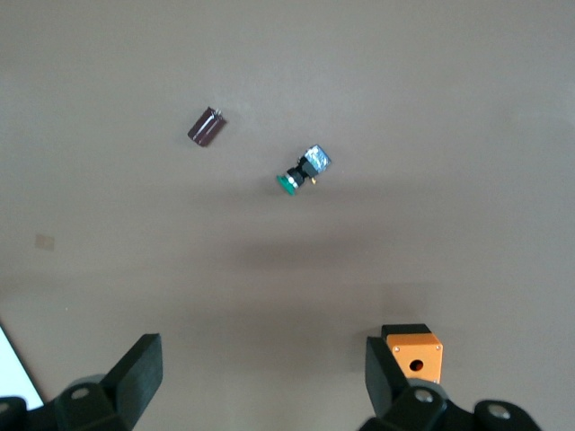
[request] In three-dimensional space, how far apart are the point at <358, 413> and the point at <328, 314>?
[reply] From the point at <358, 413> to the point at <328, 314> it is 20.6 cm.
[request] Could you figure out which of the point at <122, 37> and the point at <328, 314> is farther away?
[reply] Of the point at <122, 37> and the point at <328, 314>, the one sitting further away is the point at <328, 314>.
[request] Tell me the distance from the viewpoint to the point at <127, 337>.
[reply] Measured from the camera, the point at <127, 337> is 58.3 cm away.
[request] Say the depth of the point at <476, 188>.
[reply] The distance from the camera to the point at <476, 188> comes out to 53.8 cm.
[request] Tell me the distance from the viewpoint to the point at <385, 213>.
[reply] The point at <385, 213> lies at roughly 54.4 cm from the camera.
